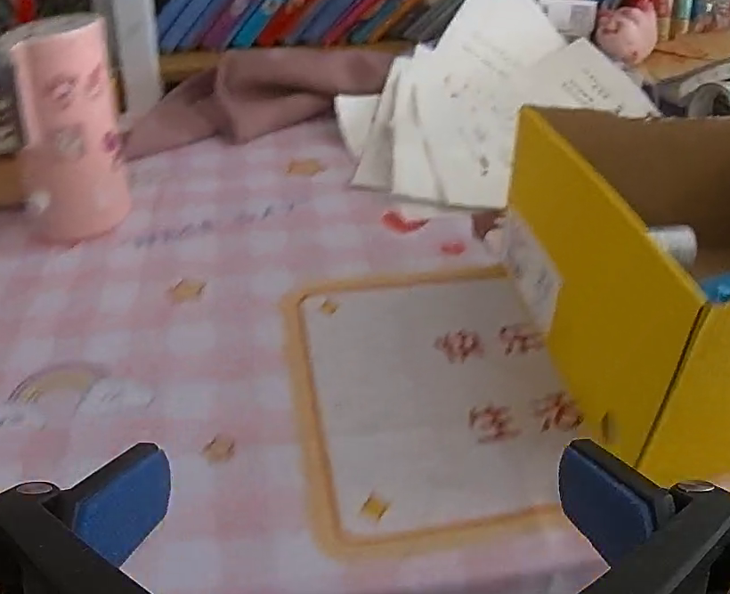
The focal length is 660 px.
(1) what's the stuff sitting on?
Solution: a pink and white checked tablecloth
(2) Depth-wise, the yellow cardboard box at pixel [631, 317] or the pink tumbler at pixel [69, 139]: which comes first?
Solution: yellow cardboard box
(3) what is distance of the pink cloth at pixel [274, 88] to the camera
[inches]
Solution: 26.5
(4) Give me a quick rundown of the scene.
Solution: The gripper is facing a covered table with a pink cylindrical container at the left and an open yellow cardboard box at the right. Some white papers and a crumpled dusky pink cloth lie toward the back. Behind them is a row of books.
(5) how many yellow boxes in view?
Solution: just one
